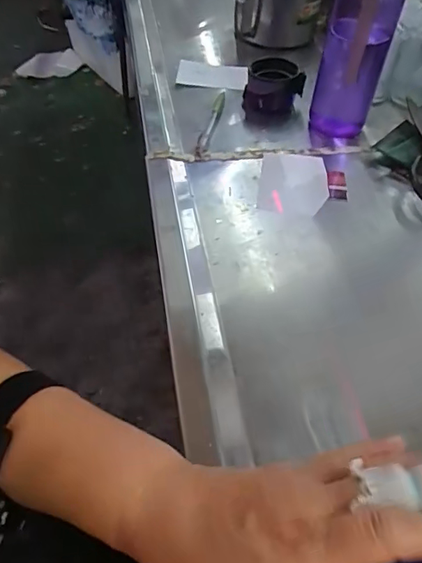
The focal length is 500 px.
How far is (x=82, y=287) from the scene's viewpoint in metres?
1.126

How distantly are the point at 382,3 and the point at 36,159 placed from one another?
1.409m

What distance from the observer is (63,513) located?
10.70 inches

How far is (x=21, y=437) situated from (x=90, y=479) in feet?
0.156

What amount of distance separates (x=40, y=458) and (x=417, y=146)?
49.2cm

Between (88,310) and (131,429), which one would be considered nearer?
(131,429)

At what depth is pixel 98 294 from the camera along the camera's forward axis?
3.669ft

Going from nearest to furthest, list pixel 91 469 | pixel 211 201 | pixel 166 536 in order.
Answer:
pixel 166 536, pixel 91 469, pixel 211 201

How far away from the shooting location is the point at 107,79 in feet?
5.983

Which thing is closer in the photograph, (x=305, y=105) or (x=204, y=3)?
(x=305, y=105)

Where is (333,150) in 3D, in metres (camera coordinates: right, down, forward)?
(0.145, -0.155, 0.574)

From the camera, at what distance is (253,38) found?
0.712 m

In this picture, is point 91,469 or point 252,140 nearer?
point 91,469

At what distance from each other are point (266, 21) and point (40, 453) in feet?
2.123

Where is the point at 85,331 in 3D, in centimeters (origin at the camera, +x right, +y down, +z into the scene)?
(-27.4, 10.7, 110.2)

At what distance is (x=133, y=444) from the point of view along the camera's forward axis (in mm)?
281

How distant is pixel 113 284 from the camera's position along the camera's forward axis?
111.6 cm

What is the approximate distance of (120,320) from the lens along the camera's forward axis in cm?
109.7

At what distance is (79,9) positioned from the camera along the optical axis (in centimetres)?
103.8

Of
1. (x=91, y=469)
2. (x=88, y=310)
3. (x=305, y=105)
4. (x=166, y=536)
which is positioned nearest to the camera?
(x=166, y=536)

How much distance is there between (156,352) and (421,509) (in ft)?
2.836

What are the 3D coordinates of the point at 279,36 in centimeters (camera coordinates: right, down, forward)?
(10.0, -35.8, 70.1)

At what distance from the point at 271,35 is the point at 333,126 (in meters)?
0.225
